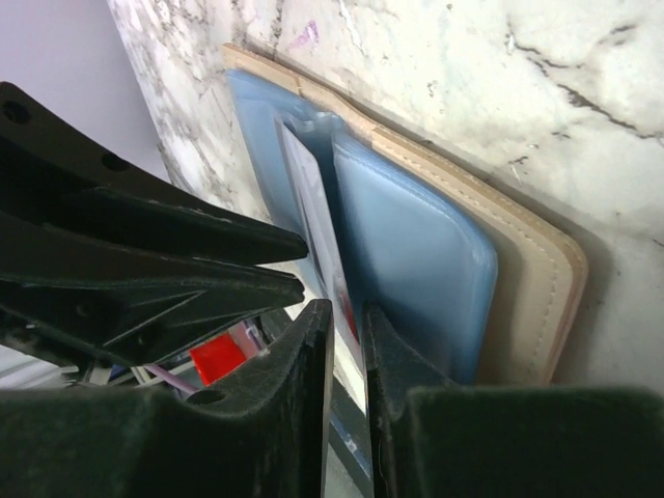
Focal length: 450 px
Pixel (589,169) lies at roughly 6.5 cm from the camera.
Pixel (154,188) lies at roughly 17.8 cm from the camera.
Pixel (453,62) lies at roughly 8.2 cm from the camera.
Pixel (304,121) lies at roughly 13.3 cm from the camera.
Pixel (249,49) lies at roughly 17.6 cm from the camera.
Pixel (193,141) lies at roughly 39.2 cm from the camera.
